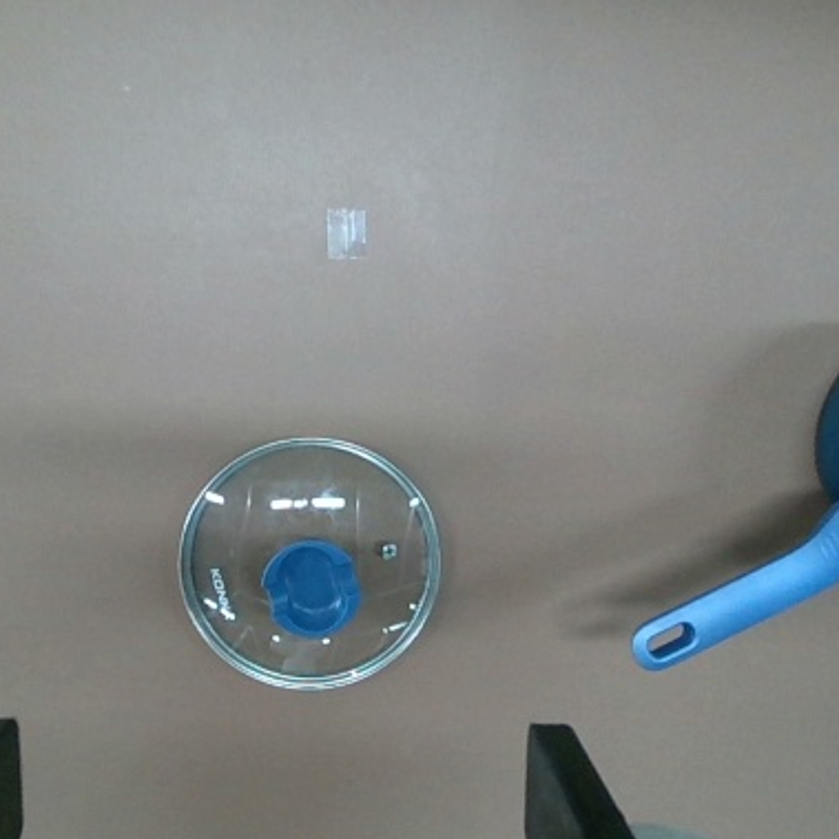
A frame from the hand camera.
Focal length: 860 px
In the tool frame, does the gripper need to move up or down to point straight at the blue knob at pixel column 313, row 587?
down
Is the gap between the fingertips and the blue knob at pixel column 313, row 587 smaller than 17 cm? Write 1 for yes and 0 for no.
0
